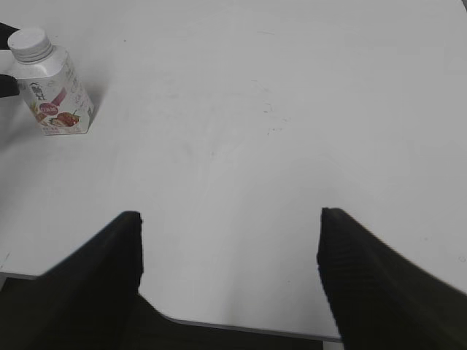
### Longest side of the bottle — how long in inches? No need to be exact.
5 inches

